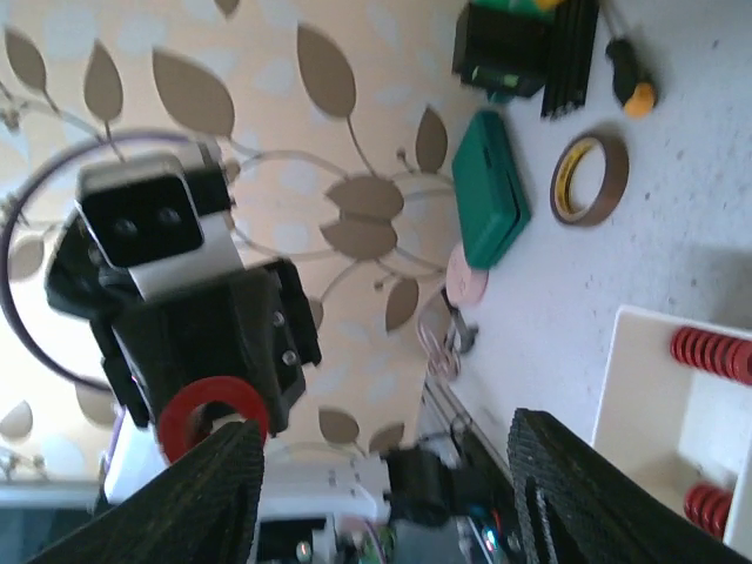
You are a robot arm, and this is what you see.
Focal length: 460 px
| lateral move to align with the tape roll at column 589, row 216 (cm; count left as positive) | -20.8 |
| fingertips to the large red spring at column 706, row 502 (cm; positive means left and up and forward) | (-21.1, -18.6, 12.8) |
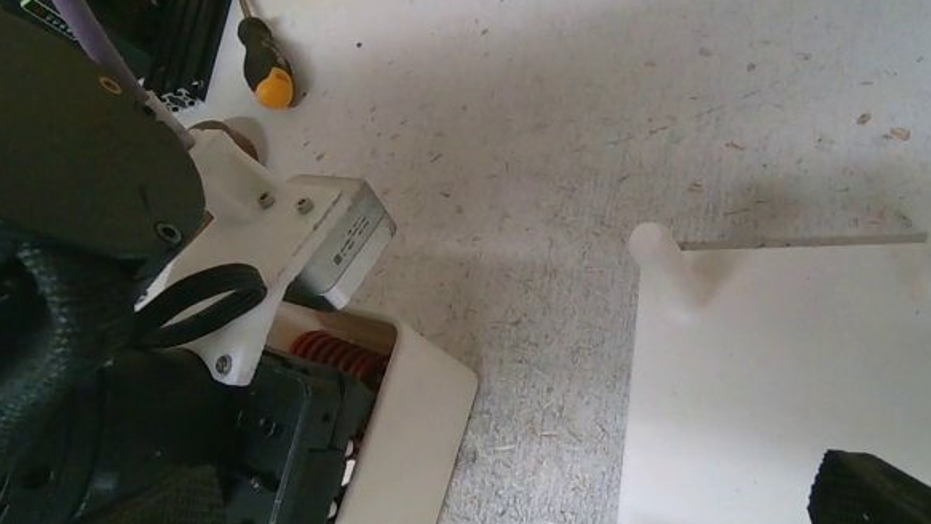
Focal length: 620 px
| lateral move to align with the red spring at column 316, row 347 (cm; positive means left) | 8.8 |
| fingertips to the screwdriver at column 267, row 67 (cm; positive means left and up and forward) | (16.1, 1.2, 35.4) |
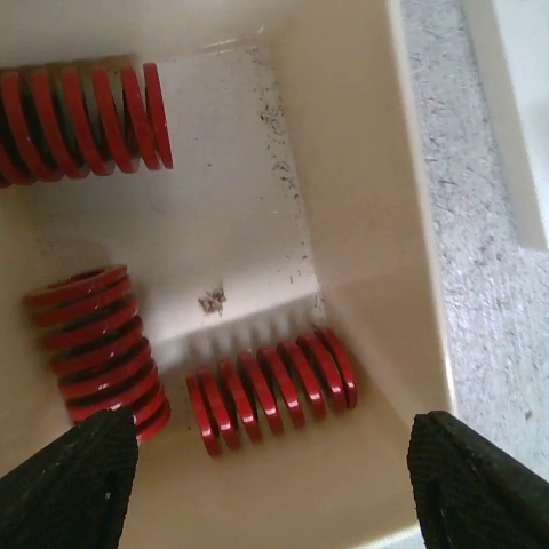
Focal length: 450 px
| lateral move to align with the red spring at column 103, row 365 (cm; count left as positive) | 5.1 |
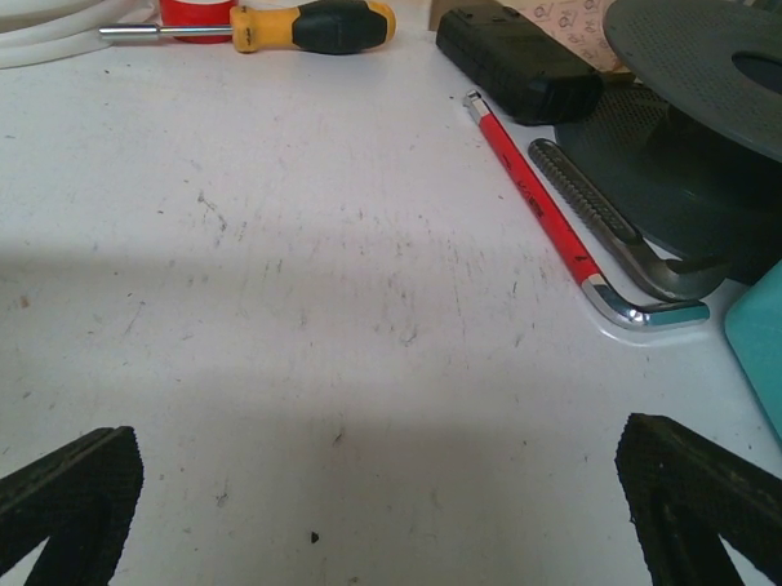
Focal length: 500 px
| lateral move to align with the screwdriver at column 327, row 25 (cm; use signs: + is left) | 3.1 |
